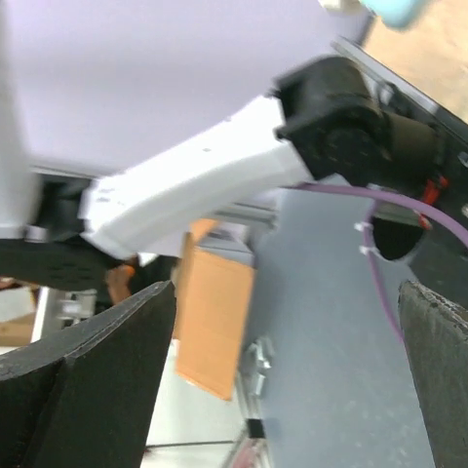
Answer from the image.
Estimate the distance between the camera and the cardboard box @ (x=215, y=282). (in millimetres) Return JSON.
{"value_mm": 696}
